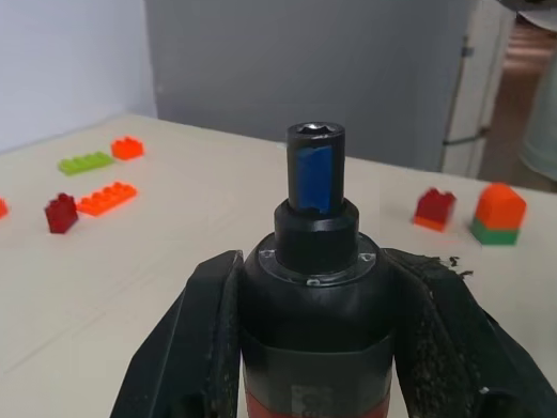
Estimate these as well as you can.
Tell me the distance from the viewpoint to the point at x=315, y=288. In centimeters, please. Roughly is fine. Return JSON.
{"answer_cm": 8}
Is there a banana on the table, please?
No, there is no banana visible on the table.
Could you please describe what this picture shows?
A black cylindrical tool with a blue patch near its tip is seen close up between dark gripper fingers, above a pale table scattered with colourful toy bricks.
So how far away from us is the surface at x=337, y=268 in this picture in centimeters? Roughly is fine. Return JSON.
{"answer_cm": 8}
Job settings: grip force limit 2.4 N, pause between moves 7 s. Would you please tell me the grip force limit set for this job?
The grip force limit is 2.4 N.
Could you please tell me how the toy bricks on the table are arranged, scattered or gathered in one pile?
Scattered across the table
